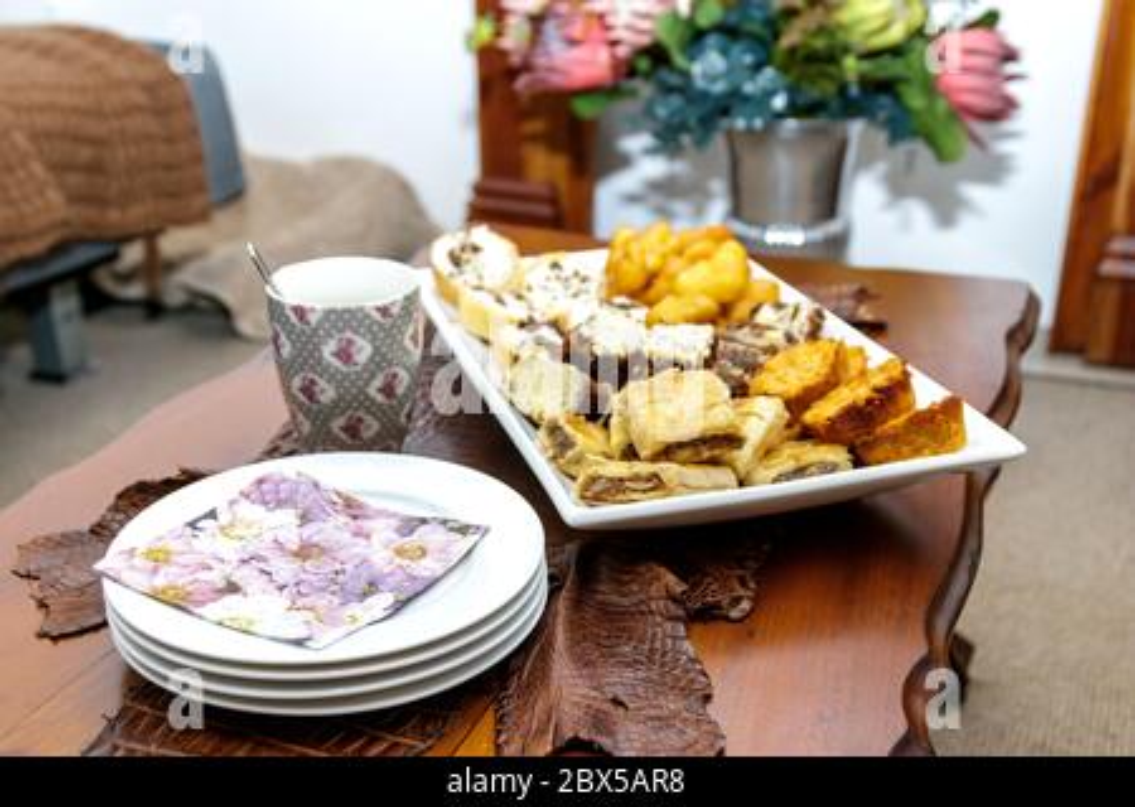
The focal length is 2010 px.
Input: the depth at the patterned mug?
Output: ~1.063 metres.
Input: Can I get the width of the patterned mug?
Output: ~0.079 metres.
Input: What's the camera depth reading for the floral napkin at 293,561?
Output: ~0.957 metres.
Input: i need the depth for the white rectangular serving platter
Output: ~0.991 metres.
